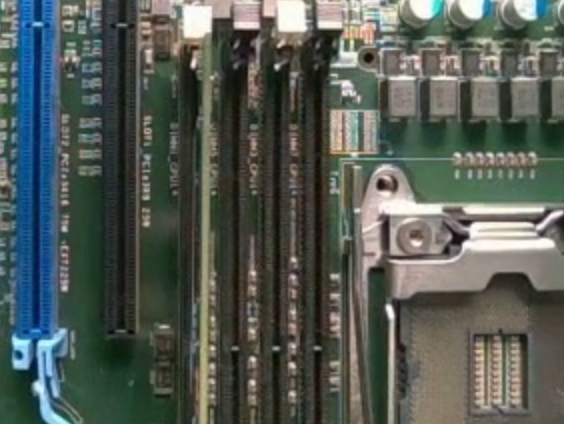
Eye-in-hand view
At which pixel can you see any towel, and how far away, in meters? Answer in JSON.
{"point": null, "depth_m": null}
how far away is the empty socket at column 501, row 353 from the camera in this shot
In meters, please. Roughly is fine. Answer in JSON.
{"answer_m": 0.21}
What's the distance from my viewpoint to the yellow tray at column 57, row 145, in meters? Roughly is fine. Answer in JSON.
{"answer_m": null}
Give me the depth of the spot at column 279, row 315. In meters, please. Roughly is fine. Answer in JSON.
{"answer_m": 0.20}
